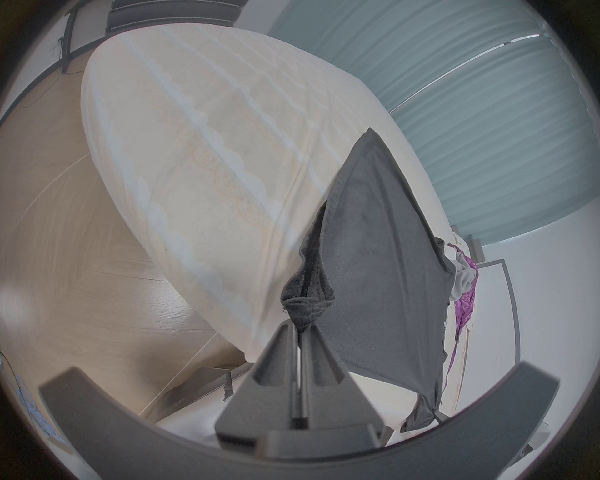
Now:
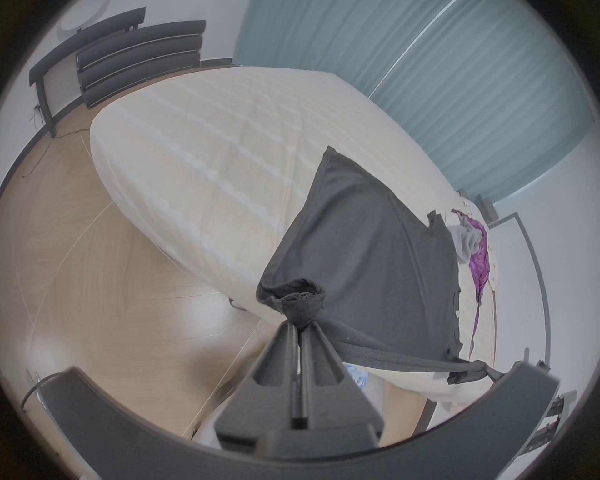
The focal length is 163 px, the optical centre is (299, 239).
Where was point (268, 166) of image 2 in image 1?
[281, 131]
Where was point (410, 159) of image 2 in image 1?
[421, 182]
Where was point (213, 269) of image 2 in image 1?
[160, 263]
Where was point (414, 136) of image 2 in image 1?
[423, 162]
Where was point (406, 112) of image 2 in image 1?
[421, 137]
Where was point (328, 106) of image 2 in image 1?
[355, 102]
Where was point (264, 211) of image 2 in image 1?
[261, 188]
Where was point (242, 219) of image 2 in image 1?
[224, 190]
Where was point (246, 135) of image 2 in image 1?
[261, 90]
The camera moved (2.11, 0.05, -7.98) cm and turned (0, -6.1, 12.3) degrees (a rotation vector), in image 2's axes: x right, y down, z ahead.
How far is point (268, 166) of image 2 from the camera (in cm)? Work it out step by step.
In image 1: (281, 131)
Lens distortion: too large to triangulate
Estimated depth ≈ 24.9 cm
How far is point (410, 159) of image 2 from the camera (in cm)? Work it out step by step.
In image 1: (421, 182)
Lens distortion: too large to triangulate
Estimated depth ≈ 64.0 cm
